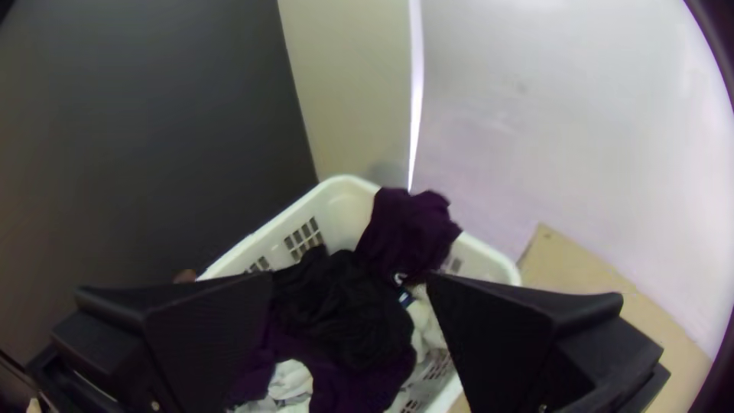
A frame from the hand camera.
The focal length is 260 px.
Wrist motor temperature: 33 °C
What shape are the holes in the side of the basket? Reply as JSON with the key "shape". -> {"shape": "rectangular"}
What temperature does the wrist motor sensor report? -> The wrist motor sensor reports 33 °C.
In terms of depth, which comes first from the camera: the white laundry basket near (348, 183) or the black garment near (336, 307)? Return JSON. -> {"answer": "black garment"}
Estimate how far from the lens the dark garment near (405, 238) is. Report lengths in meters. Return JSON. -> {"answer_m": 0.433}
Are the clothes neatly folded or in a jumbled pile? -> The clothes are in a jumbled pile.
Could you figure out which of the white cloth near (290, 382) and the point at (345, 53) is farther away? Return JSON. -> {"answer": "point at (345, 53)"}
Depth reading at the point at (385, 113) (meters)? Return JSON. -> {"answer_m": 0.719}
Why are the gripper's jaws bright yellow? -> The gripper's jaws aren't bright yellow; they are black.
